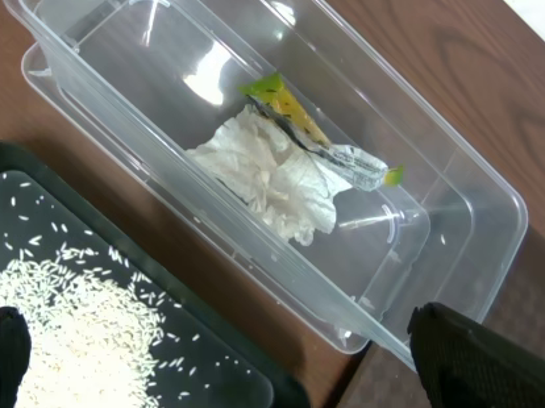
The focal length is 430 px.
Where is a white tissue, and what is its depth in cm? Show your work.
Position in the image: (267, 170)
Opposite edges: (220, 128), (333, 226)
Apparent span = √((333 - 220)² + (226 - 128)²) = 150 px
Real span ≈ 10.6 cm
Depth = focal length · real span / apparent span = 430 · 10.6 / 150 = 30.4 cm
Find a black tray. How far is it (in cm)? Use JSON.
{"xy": [237, 382], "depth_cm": 30.1}
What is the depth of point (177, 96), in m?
0.33
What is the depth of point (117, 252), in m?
0.30
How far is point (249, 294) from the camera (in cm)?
31.6
